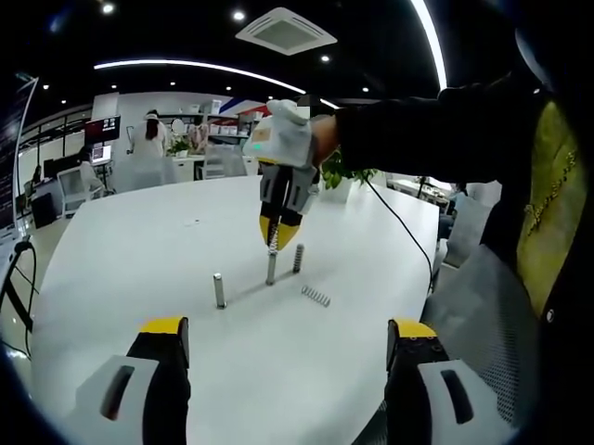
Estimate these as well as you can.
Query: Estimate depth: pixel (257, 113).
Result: 4.924 meters
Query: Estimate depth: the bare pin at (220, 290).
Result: 0.251 meters
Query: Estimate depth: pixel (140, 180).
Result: 0.891 meters
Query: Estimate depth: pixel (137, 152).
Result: 1.579 meters
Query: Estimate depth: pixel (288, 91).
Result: 4.707 meters
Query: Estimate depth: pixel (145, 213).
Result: 0.533 meters
